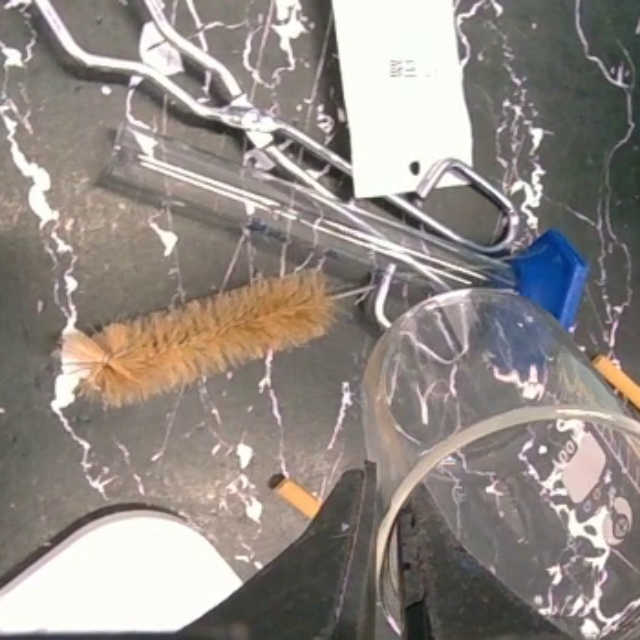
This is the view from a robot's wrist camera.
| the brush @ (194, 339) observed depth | 25.9 cm |
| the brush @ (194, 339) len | 8.9 cm |
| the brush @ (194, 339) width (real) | 2.4 cm |
